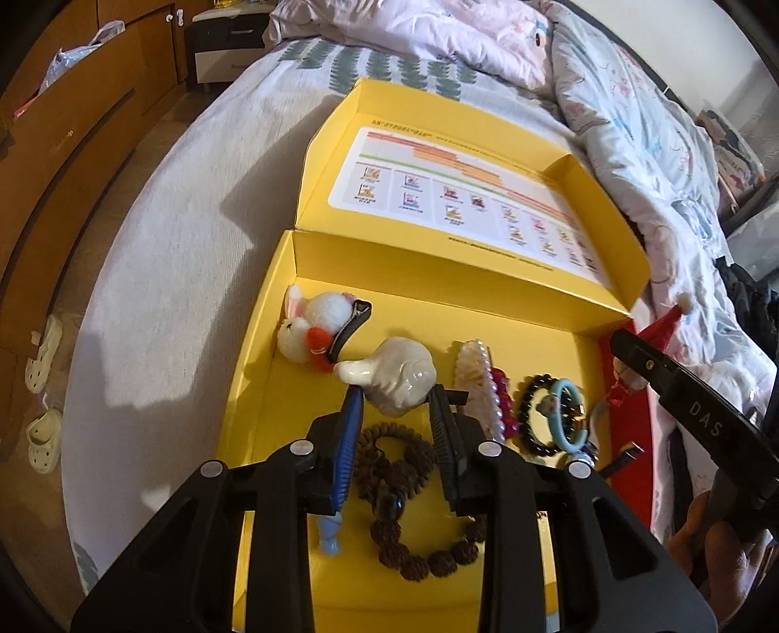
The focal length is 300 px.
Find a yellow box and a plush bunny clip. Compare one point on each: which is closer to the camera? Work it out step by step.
Yellow box: pixel (439, 288), depth ≈ 23.4 cm
Plush bunny clip: pixel (317, 326), depth ≈ 18.3 cm
Depths: 18.3 < 23.4
Closer to the camera: plush bunny clip
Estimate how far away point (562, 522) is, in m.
0.05
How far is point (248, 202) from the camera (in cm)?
23.0
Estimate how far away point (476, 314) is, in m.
0.25
